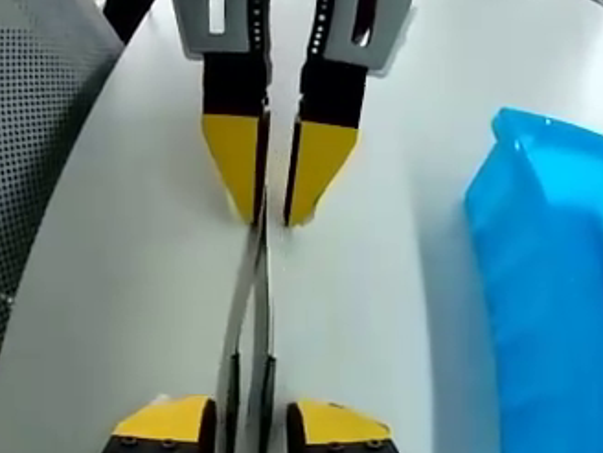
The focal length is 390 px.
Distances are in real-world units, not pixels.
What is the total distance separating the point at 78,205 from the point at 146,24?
0.556 ft

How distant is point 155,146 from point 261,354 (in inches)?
4.48

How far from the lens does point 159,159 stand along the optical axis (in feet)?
0.578

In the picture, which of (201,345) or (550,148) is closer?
(201,345)

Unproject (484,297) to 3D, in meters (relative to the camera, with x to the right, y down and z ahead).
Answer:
(0.081, 0.031, 0.156)

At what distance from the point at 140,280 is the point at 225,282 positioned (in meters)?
0.034

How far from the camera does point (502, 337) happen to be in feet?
0.454

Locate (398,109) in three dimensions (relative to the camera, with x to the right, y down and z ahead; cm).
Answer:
(5.7, -6.8, 21.6)

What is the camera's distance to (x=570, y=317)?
10.0 cm

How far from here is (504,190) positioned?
14.4 cm

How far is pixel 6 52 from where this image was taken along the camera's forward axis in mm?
153

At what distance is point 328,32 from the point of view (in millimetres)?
115

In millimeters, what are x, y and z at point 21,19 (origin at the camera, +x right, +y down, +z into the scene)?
(-158, -122, 158)

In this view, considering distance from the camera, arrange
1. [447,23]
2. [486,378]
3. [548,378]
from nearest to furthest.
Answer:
[548,378]
[486,378]
[447,23]

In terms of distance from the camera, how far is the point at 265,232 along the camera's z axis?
0.161 metres

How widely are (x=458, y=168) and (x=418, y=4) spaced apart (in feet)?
0.703

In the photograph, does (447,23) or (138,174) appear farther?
(447,23)

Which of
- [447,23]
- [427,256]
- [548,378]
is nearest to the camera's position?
[548,378]

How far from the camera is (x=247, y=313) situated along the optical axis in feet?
0.462

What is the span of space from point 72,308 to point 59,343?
0.050ft

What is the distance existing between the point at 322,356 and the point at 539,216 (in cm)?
9.4

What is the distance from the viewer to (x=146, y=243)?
15.1 cm
